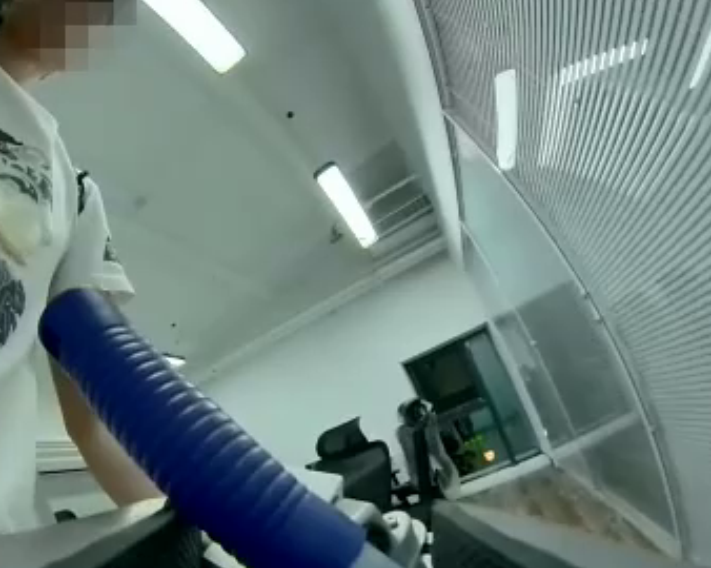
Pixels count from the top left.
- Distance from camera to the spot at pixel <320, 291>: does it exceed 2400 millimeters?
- yes
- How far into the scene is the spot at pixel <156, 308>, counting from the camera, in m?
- I'd say 3.914 meters.
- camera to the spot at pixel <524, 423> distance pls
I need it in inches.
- The spot at pixel <524, 423> sits about 146.6 inches away.
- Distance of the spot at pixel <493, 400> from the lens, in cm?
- Maybe 392.8 centimeters.
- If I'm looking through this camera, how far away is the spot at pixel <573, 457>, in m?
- 2.280 meters from the camera.
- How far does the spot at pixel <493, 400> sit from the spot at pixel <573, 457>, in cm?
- Around 165.2 centimeters.
